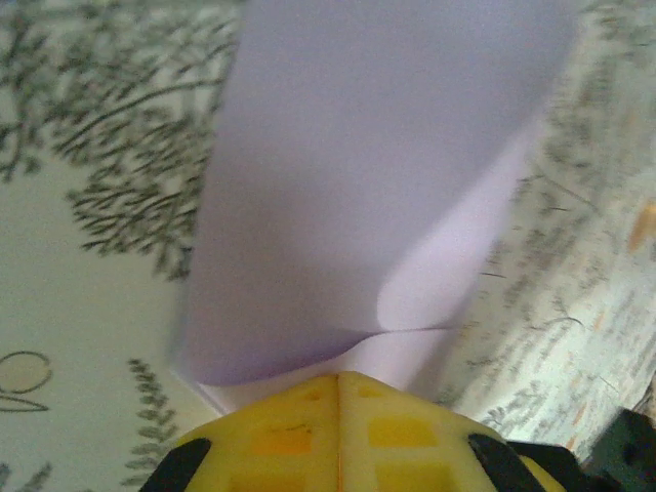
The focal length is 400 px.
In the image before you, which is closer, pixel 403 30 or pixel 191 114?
pixel 191 114

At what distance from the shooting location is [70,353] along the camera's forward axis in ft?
0.207

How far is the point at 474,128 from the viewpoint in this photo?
11.1 cm

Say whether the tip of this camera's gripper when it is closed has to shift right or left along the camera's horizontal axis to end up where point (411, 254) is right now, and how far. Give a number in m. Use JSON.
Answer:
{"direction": "right", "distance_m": 0.020}

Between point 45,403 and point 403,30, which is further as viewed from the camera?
point 403,30

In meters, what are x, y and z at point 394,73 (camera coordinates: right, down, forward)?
(0.014, -0.038, 0.086)

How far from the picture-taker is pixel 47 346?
0.199 ft

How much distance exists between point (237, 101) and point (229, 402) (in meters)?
0.062

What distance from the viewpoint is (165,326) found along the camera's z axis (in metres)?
0.072

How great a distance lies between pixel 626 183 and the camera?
0.210m

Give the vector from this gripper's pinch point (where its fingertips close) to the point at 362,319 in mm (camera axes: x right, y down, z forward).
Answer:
(6, -15, 13)

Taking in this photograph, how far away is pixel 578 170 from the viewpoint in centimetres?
16.5

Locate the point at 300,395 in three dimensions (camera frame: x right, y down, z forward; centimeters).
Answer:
(-0.6, 3.0, 7.9)

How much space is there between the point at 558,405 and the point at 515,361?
117 mm

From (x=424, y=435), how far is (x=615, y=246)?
226mm

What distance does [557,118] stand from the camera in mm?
139

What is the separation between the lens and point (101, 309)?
64mm

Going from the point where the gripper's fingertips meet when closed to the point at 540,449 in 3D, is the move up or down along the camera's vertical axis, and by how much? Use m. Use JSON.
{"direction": "down", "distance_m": 0.028}

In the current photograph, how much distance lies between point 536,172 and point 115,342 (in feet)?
0.459

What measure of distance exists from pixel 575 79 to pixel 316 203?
115 mm

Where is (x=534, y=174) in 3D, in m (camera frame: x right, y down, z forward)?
(0.072, -0.026, 0.142)

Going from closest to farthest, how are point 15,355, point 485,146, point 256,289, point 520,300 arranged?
point 15,355 < point 256,289 < point 485,146 < point 520,300

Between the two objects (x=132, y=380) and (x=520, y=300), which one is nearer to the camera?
(x=132, y=380)

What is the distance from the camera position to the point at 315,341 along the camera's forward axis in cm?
9.8

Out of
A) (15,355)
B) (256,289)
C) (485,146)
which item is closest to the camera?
(15,355)

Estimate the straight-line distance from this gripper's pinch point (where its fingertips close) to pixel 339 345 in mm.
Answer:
13
